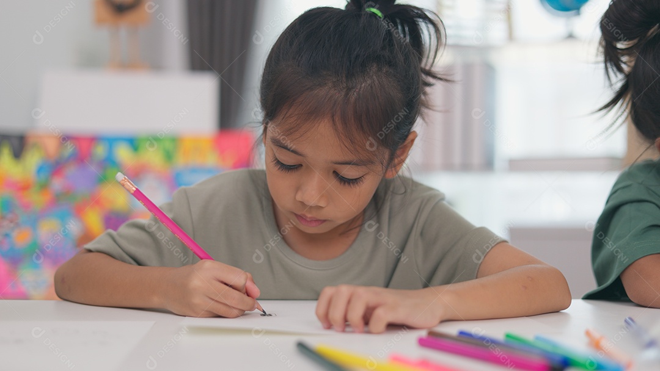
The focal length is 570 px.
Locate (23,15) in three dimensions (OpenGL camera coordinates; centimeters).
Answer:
(-143, 80, -265)

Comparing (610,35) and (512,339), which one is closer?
(512,339)

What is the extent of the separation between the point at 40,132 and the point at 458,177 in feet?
6.59

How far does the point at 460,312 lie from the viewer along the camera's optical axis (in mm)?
689

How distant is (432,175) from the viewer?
117 inches

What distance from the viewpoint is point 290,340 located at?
57 centimetres

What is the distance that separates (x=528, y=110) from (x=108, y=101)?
2.07 meters

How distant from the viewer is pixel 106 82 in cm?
276

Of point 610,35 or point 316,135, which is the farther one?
point 610,35

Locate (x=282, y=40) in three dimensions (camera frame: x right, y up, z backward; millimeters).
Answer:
(-77, 234, -912)

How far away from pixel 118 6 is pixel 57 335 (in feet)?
8.99

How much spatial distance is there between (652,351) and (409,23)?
0.67m

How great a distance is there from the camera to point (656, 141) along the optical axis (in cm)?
101

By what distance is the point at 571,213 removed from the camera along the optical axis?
2.61m

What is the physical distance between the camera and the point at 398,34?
0.94 meters

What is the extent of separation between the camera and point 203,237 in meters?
1.01

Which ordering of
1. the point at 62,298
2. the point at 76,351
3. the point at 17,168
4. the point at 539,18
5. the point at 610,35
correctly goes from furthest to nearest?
the point at 539,18 → the point at 17,168 → the point at 610,35 → the point at 62,298 → the point at 76,351

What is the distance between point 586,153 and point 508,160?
38 centimetres

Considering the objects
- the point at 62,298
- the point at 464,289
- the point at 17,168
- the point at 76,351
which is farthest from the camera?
the point at 17,168

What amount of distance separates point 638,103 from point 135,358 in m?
0.94

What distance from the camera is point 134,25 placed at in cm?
301

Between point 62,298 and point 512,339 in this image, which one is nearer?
point 512,339

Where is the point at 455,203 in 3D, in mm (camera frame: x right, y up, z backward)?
(662, -95, -2988)
